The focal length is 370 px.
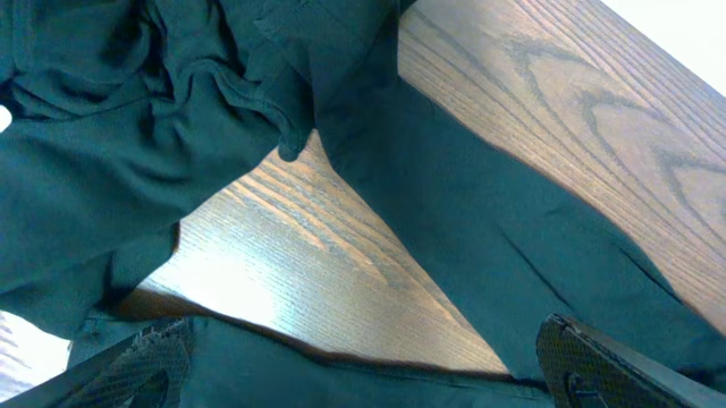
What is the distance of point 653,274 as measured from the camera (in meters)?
0.37

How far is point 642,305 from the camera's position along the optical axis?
36.8cm

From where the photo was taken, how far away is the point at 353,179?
12.44 inches

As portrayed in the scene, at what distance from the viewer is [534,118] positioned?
1.156 feet

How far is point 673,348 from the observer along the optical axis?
1.231ft

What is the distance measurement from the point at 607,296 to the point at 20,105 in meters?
0.50

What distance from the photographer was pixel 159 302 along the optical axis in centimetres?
28.5

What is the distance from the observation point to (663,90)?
0.38 metres

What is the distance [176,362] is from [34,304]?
0.22 meters

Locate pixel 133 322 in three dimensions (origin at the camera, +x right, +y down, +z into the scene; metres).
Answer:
(-0.168, 0.086, 0.264)

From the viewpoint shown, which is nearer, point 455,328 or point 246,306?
point 246,306

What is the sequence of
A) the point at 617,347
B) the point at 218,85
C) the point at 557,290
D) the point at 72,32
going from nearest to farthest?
the point at 617,347 < the point at 72,32 < the point at 218,85 < the point at 557,290

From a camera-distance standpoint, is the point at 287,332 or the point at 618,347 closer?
the point at 618,347

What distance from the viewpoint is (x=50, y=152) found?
236mm

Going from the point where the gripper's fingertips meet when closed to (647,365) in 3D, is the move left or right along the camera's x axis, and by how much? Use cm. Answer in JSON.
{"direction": "right", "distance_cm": 5.1}

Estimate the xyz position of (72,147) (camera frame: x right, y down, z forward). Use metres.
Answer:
(-0.193, -0.037, 0.240)

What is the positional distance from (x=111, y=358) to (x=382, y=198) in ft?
0.86

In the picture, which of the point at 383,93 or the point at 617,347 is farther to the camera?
the point at 383,93

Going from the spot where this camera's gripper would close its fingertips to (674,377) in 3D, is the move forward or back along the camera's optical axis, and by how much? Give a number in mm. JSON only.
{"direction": "back", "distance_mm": 34}

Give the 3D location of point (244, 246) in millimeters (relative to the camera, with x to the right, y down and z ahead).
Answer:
(-99, 34, 299)

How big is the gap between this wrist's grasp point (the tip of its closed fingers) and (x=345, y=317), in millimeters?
228

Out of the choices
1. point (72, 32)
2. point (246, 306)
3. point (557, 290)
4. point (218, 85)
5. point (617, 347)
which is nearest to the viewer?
point (617, 347)

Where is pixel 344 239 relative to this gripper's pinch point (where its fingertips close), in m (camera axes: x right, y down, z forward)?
(-0.017, -0.003, 0.219)

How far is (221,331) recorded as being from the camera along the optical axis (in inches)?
11.42

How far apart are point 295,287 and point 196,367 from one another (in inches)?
3.81

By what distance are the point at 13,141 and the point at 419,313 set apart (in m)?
0.32

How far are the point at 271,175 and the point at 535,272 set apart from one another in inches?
10.20
